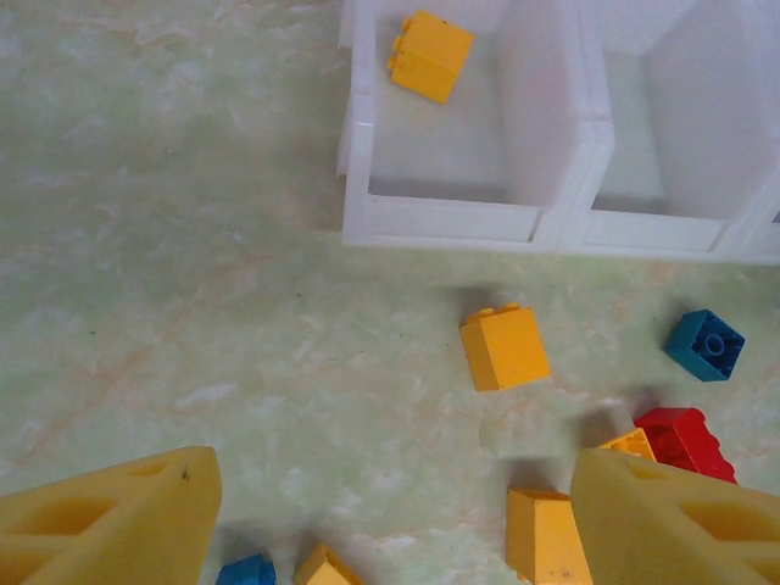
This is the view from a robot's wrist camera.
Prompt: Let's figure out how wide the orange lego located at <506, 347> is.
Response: About 4.2 centimeters, judging by the image.

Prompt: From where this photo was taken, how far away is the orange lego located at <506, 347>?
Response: The orange lego located at <506, 347> sits about 25.1 centimeters away.

